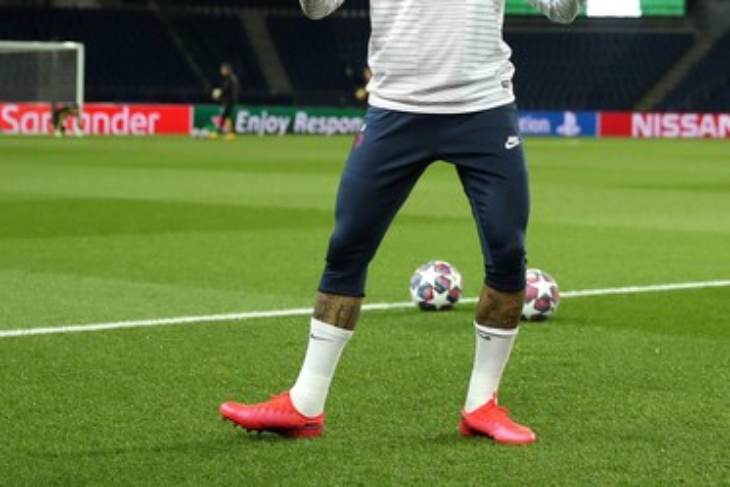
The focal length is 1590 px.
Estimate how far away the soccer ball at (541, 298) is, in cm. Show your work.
Edge pixels: (537, 268), (537, 321)
Physical size ≈ 30.4 cm
Size in pixels = 321 - 268 = 53 px
Distance = focal length × physical size / size in pixels = 1590 × 30.4 / 53 = 912.0 cm
